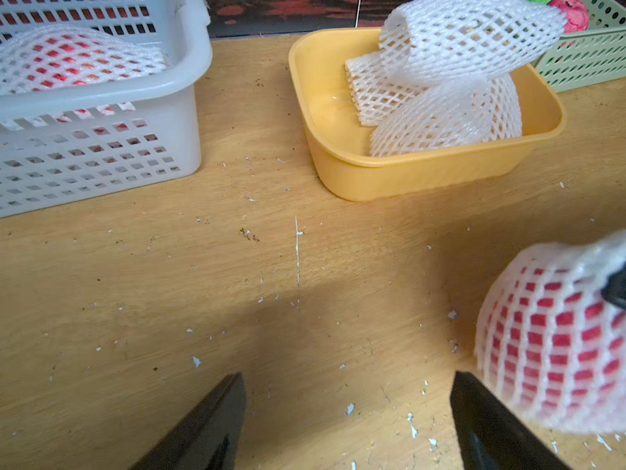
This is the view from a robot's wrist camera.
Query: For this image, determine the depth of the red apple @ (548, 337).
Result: The depth is 0.109 m.
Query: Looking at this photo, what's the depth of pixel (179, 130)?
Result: 0.196 m from the camera.
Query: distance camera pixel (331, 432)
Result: 0.167 m from the camera.
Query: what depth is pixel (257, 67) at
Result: I'd say 0.331 m.
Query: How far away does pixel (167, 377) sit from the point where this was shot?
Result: 0.182 m, roughly.
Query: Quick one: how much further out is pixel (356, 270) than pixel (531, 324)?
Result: It's 0.099 m farther away.
